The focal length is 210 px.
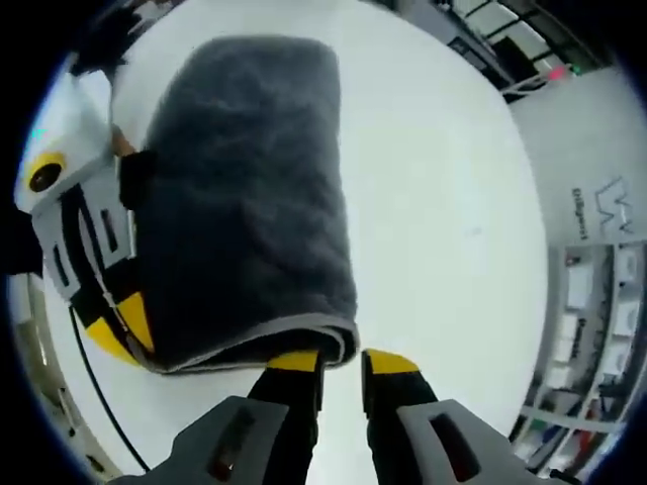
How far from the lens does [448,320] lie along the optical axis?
0.23m

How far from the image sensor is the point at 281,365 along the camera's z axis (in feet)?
0.29

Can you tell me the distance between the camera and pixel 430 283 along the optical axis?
8.79 inches

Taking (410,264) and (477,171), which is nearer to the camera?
(410,264)

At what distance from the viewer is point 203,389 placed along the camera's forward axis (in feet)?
0.42

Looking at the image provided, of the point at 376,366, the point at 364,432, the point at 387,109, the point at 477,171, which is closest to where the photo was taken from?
the point at 376,366

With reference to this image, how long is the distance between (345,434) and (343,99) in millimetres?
376

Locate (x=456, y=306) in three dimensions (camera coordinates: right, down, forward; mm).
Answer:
(154, 70, 242)

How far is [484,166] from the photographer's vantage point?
312 millimetres

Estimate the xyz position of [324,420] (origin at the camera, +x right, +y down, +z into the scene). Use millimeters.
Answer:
(-14, 168, 165)

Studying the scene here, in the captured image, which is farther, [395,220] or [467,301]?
[467,301]

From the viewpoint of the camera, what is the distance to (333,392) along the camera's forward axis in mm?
171

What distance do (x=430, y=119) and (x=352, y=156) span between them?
17.5 centimetres

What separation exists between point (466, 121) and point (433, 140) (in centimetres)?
17.1

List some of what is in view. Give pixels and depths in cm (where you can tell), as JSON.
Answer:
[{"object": "dark grey folded terry-cloth towel", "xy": [248, 191]}, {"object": "white round table", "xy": [435, 203], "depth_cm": 23.7}]

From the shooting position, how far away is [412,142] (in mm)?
233

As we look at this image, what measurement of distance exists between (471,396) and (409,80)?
561 mm

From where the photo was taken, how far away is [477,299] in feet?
0.87
